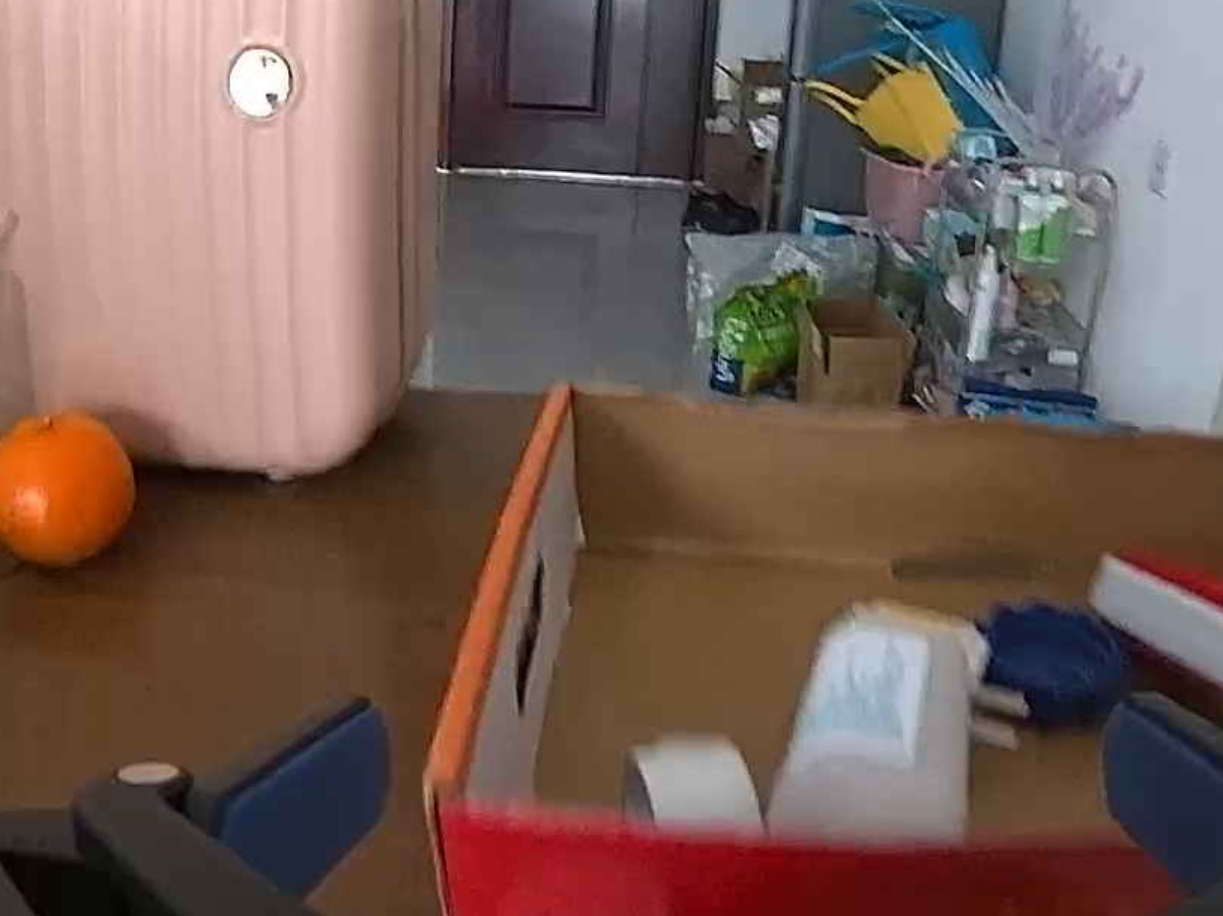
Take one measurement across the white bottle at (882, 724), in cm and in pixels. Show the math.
Actual size ≈ 4.3 cm
Endpoints: (794, 716), (971, 732)
Size in the image = √((971 - 794)² + (732 - 716)²) = 178 px
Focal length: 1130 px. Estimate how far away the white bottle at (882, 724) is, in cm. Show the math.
Depth = focal length · actual size / size in the image = 1130 · 4.3 / 178 = 27.3 cm
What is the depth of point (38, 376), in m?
0.419
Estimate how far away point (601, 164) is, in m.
4.695
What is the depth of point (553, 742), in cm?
33.3
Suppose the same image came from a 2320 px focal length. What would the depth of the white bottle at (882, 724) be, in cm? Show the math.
Depth = focal length · actual size / size in the image = 2320 · 4.3 / 178 = 56.0 cm
